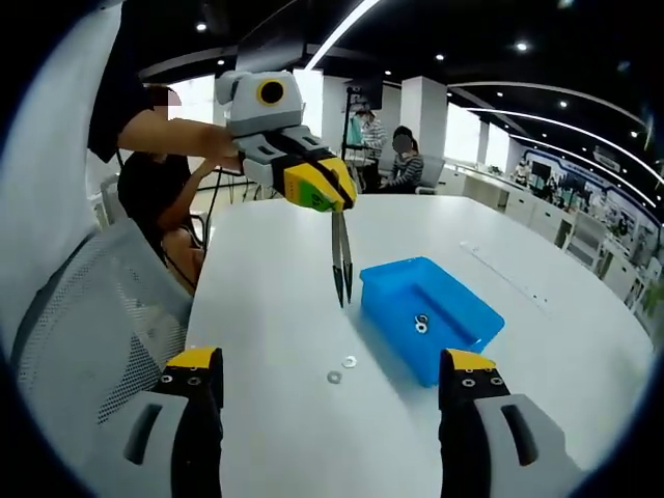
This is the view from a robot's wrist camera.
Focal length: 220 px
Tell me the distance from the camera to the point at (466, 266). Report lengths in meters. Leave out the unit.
0.398
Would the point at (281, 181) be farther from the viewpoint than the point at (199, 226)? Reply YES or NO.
NO.
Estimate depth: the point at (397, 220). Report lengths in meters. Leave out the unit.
0.596
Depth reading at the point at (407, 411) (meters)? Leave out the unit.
0.160
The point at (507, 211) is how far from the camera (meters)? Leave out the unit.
1.930
